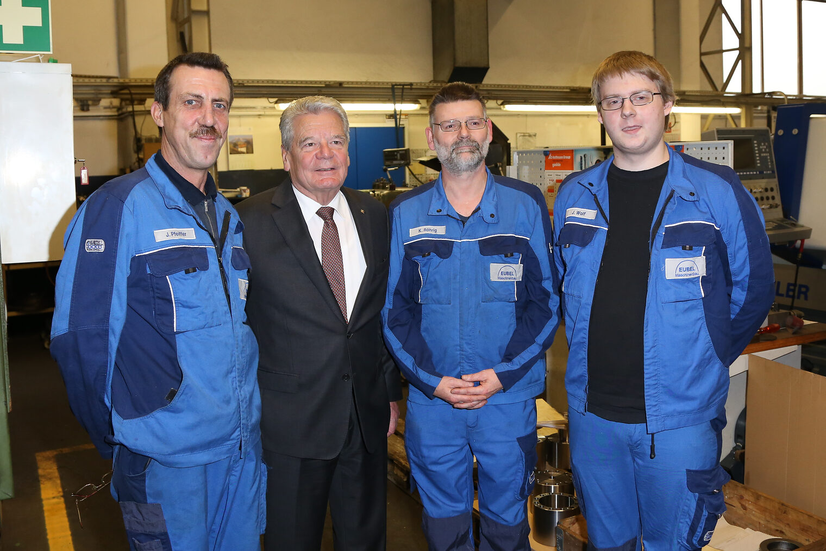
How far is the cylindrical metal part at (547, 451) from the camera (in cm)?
331.6
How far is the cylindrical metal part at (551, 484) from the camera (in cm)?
300.2
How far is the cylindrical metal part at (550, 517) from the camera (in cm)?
275.8
